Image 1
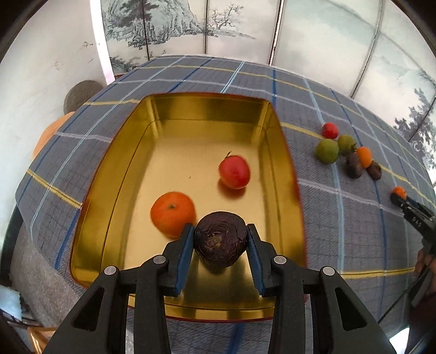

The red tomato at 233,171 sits 16.0 centimeters from the camera.
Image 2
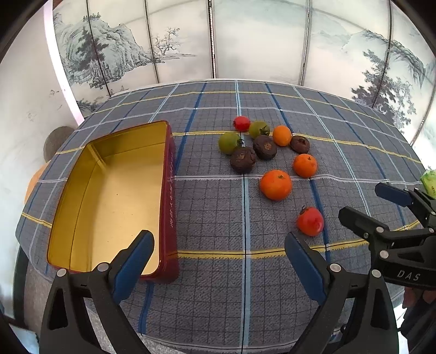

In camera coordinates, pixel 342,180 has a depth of 22.3 centimeters.
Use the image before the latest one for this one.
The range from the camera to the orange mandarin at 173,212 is 12.7 centimeters.
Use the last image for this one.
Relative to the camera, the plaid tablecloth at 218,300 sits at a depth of 13.9 centimeters.
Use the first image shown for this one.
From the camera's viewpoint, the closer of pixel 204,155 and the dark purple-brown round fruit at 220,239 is the dark purple-brown round fruit at 220,239.
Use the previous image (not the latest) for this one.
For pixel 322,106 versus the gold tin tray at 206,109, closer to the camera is the gold tin tray at 206,109.
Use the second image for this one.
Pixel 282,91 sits 44.3 centimeters from the camera.
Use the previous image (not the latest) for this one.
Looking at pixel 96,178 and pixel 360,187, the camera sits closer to pixel 96,178.
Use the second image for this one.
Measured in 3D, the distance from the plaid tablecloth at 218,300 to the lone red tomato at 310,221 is 12.9 centimeters.
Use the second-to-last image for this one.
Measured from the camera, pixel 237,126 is 23.2 centimeters away.
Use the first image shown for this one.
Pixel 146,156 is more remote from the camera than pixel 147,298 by 14.5 centimeters.
